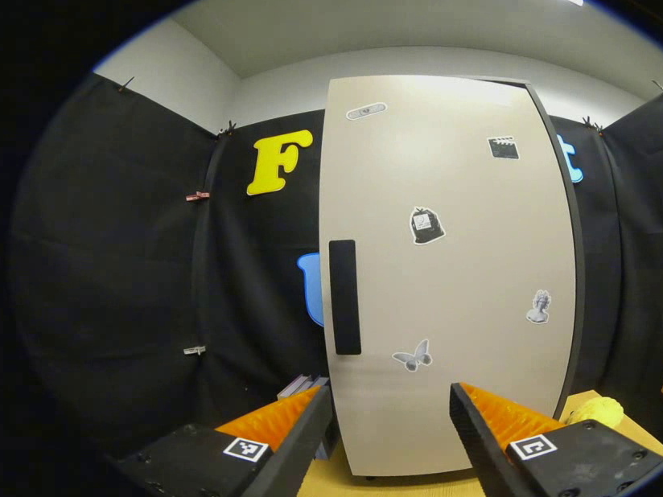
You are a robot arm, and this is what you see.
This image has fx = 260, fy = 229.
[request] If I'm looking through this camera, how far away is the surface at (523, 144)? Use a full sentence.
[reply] The camera depth at the surface at (523, 144) is 0.302m.
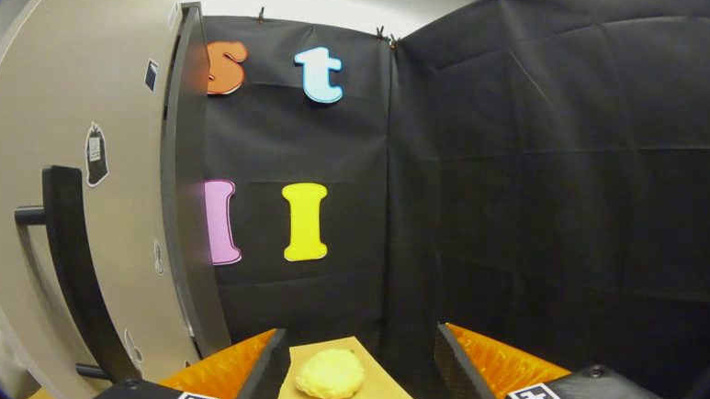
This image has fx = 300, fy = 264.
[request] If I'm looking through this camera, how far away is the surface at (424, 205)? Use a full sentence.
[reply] The camera depth at the surface at (424, 205) is 0.837m.
